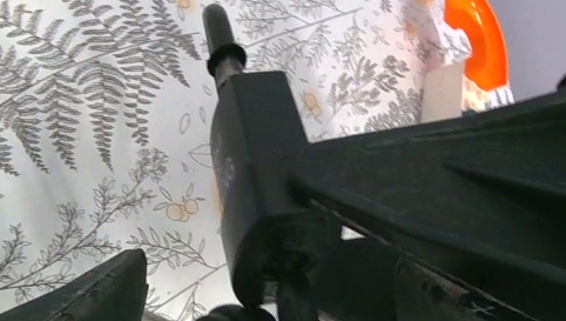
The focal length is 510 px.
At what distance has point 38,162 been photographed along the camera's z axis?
0.226m

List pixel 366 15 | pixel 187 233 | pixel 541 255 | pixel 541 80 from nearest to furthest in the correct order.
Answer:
pixel 541 255, pixel 187 233, pixel 366 15, pixel 541 80

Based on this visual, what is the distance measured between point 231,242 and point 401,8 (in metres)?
0.357

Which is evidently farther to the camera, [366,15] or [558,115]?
[366,15]

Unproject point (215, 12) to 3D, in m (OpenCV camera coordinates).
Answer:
(-0.022, -0.047, 0.164)

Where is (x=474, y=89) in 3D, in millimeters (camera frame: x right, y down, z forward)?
(153, -56, 411)

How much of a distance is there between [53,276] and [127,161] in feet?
0.216

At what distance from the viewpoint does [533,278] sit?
0.303ft

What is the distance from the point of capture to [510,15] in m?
0.553

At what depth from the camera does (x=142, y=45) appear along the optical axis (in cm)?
27.3

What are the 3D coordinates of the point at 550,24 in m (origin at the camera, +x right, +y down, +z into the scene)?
(0.273, -0.139, 0.531)

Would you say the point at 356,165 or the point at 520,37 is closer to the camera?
the point at 356,165

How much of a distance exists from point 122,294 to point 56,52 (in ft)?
0.528

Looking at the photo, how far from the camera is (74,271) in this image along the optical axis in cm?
22.7

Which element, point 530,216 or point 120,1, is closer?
point 530,216

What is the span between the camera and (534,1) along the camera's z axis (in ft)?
1.753

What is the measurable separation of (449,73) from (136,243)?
0.291 meters

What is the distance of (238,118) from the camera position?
13.0cm

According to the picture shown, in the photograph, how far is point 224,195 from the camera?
0.437 ft

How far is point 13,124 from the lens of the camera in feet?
0.731

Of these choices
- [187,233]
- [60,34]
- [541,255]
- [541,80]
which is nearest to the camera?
[541,255]

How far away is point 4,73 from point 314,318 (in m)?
0.184
